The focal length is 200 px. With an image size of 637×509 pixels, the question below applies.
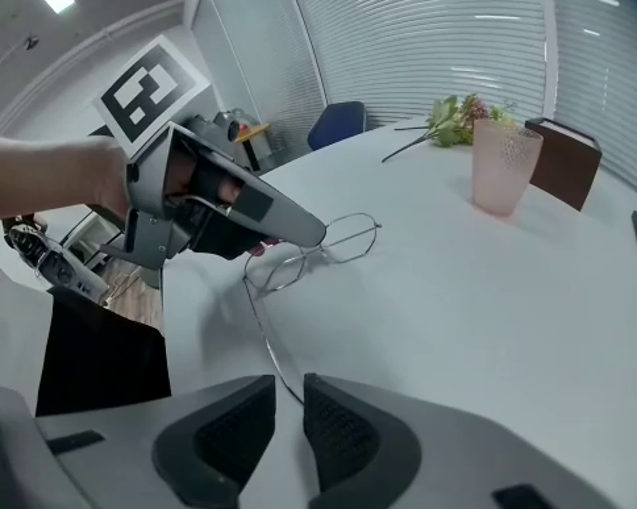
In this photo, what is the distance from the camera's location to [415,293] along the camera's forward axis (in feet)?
0.511

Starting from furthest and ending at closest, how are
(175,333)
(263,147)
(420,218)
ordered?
(263,147) > (420,218) > (175,333)

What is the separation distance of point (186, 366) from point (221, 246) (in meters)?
0.116

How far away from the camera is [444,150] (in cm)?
37.8

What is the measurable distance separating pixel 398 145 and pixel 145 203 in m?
0.500

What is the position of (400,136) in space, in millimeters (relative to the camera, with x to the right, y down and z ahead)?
(222, -316, 492)

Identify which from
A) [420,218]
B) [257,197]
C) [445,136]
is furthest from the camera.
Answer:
[445,136]

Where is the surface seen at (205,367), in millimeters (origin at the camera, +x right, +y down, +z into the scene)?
(-95, 96, 136)

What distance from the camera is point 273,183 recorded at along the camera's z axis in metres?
0.401

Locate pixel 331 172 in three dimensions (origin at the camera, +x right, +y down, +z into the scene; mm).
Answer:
(26, -157, 378)

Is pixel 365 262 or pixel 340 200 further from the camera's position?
pixel 340 200

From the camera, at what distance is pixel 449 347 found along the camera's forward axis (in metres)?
0.118

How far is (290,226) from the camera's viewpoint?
157 mm

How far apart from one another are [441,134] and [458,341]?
16.83 inches

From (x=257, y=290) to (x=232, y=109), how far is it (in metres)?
3.056

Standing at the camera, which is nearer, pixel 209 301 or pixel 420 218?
pixel 209 301

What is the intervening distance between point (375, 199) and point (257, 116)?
223.4 cm

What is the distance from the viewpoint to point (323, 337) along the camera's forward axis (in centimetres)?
14.3

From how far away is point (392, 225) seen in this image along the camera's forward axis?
0.225 meters

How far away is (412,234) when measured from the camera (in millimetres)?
208

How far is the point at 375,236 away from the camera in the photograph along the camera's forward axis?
21.7 centimetres

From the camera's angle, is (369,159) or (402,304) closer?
(402,304)
